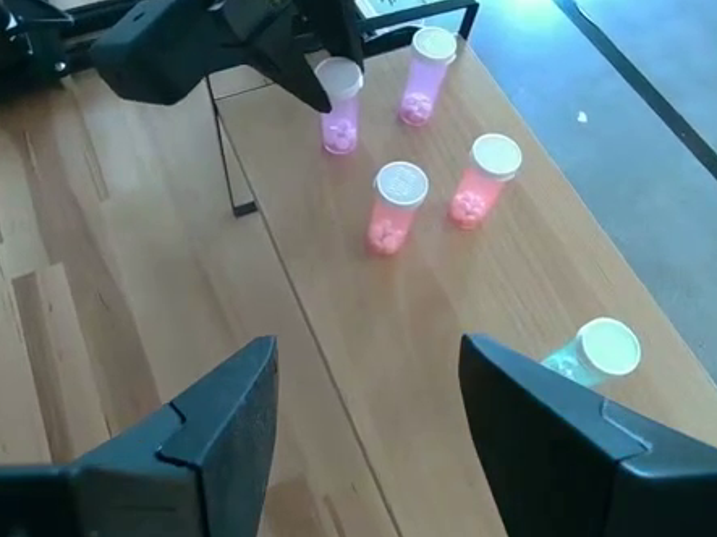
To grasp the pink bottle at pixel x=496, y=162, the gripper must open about 2 cm.
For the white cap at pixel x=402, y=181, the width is 3 cm.
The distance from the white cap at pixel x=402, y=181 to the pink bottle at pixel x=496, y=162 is 5 cm.
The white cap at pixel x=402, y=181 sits 27 cm from the camera.
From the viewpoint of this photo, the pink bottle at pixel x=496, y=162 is 28 cm away.
